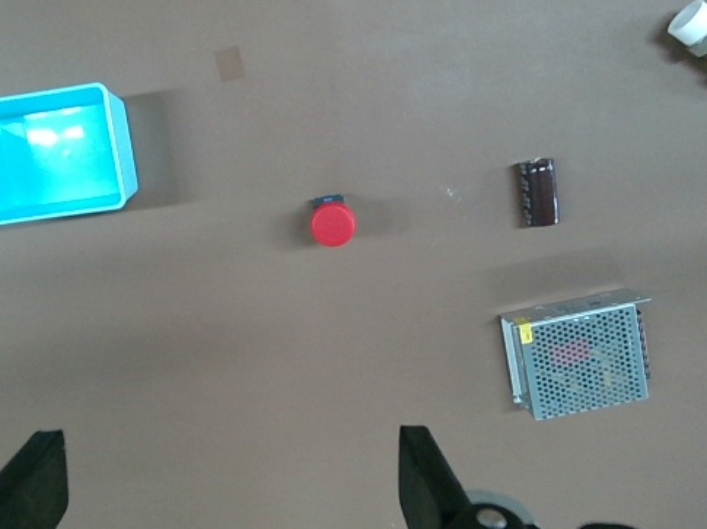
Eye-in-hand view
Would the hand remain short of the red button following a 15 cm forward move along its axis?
Yes

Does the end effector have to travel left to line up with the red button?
No

